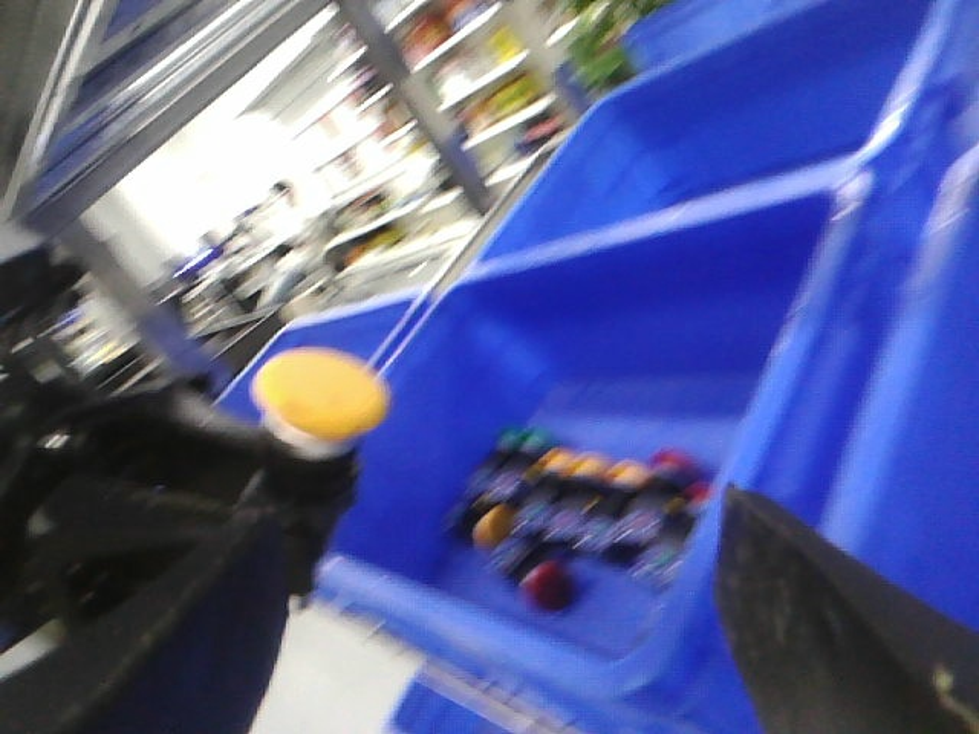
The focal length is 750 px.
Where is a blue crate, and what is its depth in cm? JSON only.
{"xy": [793, 95], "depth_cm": 76.3}
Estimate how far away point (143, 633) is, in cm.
7.9
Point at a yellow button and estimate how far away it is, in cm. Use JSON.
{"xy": [321, 390], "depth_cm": 21.5}
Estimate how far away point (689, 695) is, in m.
0.284
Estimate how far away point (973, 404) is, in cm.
32.1
